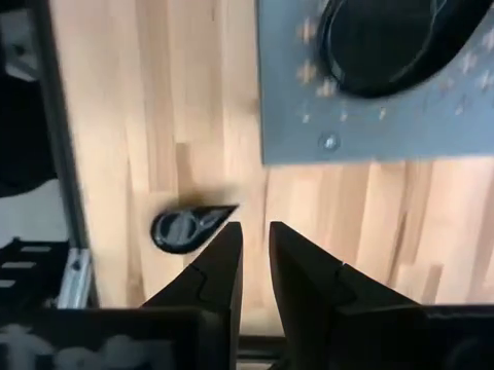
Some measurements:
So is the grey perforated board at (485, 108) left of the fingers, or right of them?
right
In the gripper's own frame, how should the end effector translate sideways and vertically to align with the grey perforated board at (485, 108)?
9 cm right and 4 cm up
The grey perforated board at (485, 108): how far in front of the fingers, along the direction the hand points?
4 cm
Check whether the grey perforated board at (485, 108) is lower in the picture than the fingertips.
no
